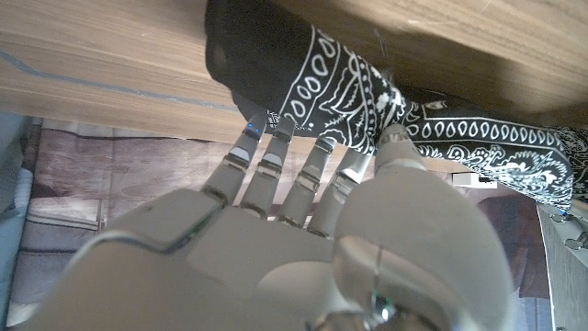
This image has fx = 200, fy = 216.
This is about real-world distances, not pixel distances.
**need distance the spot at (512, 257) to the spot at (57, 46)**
54.1in.

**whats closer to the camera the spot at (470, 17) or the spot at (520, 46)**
The spot at (470, 17).

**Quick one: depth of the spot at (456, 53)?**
7.0in.

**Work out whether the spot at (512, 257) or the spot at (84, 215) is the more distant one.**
The spot at (512, 257).

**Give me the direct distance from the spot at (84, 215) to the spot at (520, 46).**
31.1in.

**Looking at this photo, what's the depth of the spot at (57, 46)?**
8.1in.

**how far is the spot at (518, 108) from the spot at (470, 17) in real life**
8.4in.

